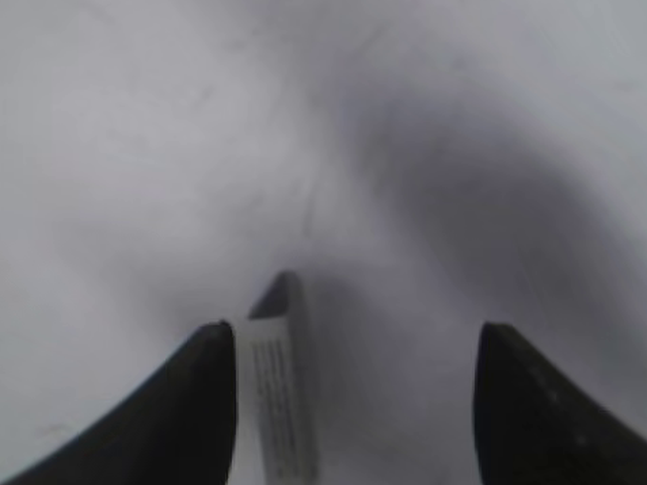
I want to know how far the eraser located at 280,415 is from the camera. 177 mm
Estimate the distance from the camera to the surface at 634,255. 185 mm
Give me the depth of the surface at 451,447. 193 mm
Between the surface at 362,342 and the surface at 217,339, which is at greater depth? the surface at 362,342
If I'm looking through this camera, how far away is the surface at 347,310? 187 mm
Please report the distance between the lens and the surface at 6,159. 181 mm
